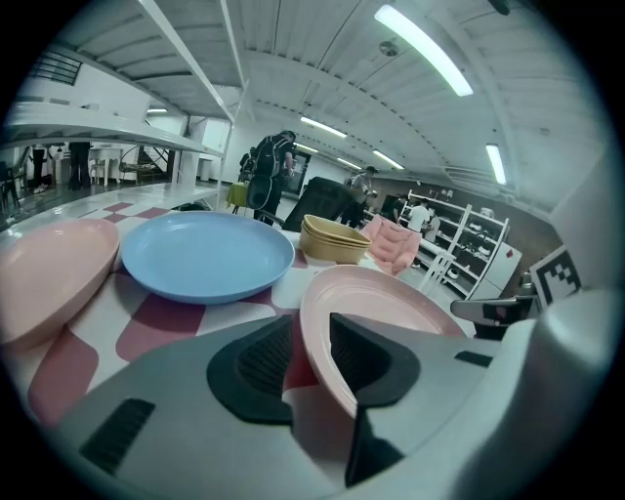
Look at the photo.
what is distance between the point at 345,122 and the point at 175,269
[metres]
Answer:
4.50 m
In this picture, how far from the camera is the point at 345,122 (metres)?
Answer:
3.10 m
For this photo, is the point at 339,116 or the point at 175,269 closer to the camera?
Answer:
the point at 175,269
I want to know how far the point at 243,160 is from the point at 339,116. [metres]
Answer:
2.98 m
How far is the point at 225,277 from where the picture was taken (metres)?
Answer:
0.17 m
